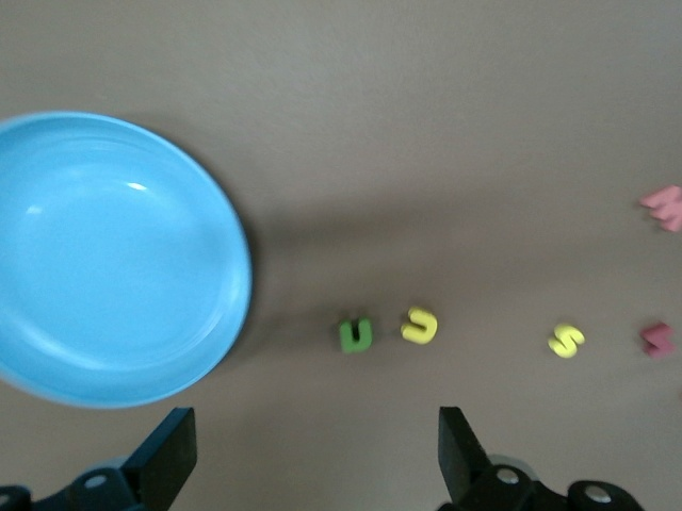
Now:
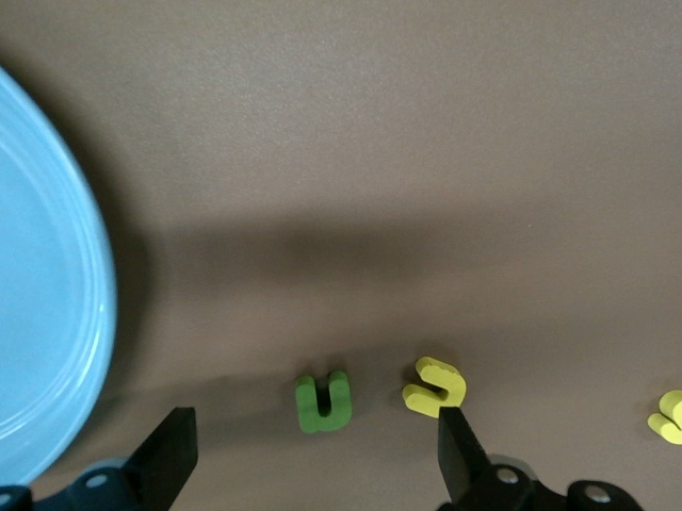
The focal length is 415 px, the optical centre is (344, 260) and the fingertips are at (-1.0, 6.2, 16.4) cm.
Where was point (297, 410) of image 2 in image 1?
[340, 339]
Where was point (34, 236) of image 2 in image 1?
[199, 235]
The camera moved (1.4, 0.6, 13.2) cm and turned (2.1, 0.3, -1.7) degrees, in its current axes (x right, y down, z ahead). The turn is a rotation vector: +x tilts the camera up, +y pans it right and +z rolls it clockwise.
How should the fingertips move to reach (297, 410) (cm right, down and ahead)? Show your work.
In image 1: (340, 339)
Lens distortion: small
Corrected for the turn = (340, 339) rotated by (-2.1, -0.3, 1.7) degrees = (335, 355)
Shift in y = 355 − 410 = -55 px
Pixels from centre = 355 − 260 = 95 px
Depth = (focal length × move down − pixels from centre × move ahead) ÷ shift = (415 × 0.6 − 95 × 13.2) ÷ (-55) = (249 − 1254) ÷ (-55) = -1005 ÷ (-55) = 18.3 cm
Right of the camera = (x − centre x) × depth ÷ focal length = (297 − 344) × 18.3 ÷ 415 = -2.1 cm
Down from the camera = (y − centre y) × depth ÷ focal length = (410 − 260) × 18.3 ÷ 415 = 6.6 cm
From the fingertips = (right, down, depth) − fingertips = (-2.1, 6.6, 18.3) − (-1.0, 6.2, 16.4) = (-1.1, 0.4, 1.9) cm
Would closing now pinch that exact spot? no
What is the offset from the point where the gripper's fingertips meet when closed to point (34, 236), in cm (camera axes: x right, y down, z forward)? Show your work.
In image 1: (199, 235)
Lens distortion: small
Corrected for the turn = (199, 235) rotated by (-2.1, -0.3, 1.7) degrees = (197, 246)
Shift in x = 197 − 34 = 163 px
Pixels from centre = 197 − 344 = -147 px
Depth = (focal length × move right − pixels from centre × move ahead) ÷ shift = (415 × 1.4 − (-147) × 13.2) ÷ 163 = (581 − (-1940.4)) ÷ 163 = 2521.4 ÷ 163 = 15.5 cm
Right of the camera = (x − centre x) × depth ÷ focal length = (34 − 344) × 15.5 ÷ 415 = -11.6 cm
Down from the camera = (y − centre y) × depth ÷ focal length = (236 − 260) × 15.5 ÷ 415 = -0.9 cm
From the fingertips = (right, down, depth) − fingertips = (-11.6, -0.9, 15.5) − (-1.0, 6.2, 16.4) = (-10.6, -7.1, -0.9) cm
Would closing now pinch that exact spot? no
